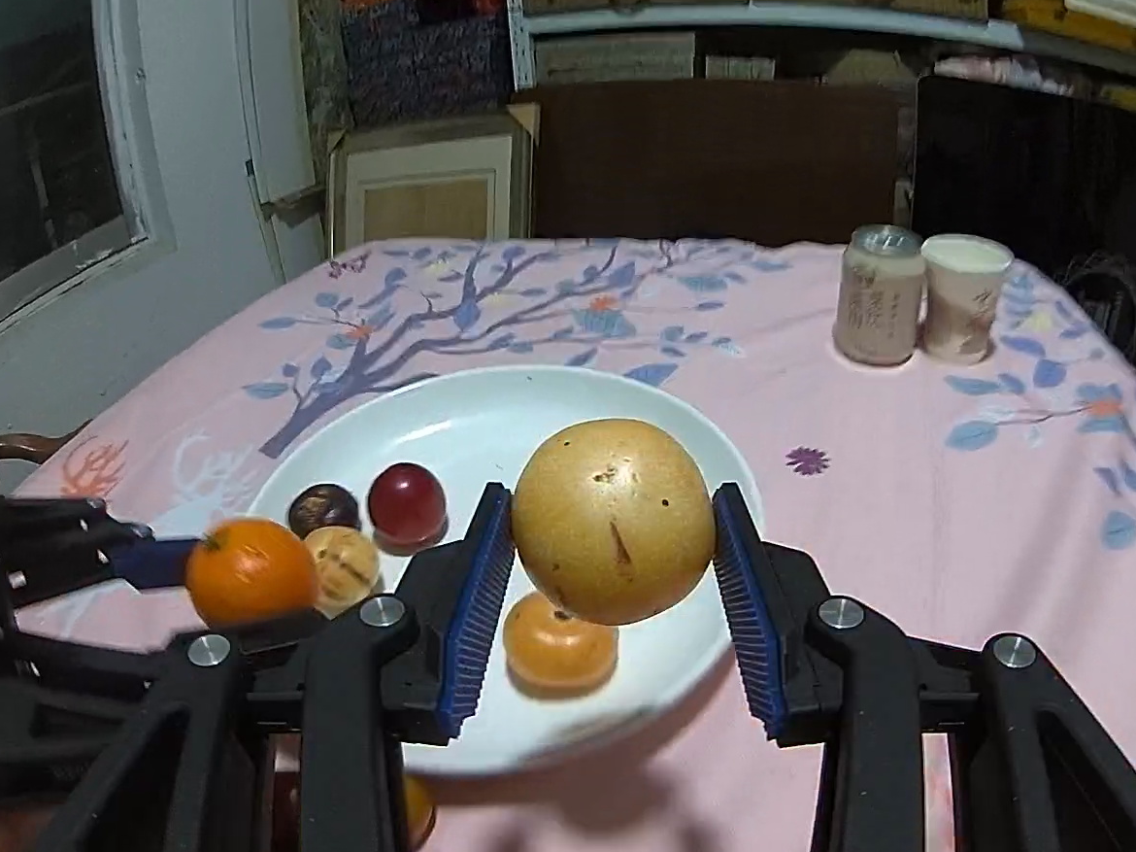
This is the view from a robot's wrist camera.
[request] To approach the orange fruit at <247, 569> from the side facing the pale yellow speckled round fruit at <613, 512>, do I come in from the right or left, in the camera view?
[reply] right
[request] Splitting the image with a vertical line between the pale yellow speckled round fruit at <613, 512> and the orange fruit at <247, 569>, is the orange fruit at <247, 569> in the right or left part?
[reply] left
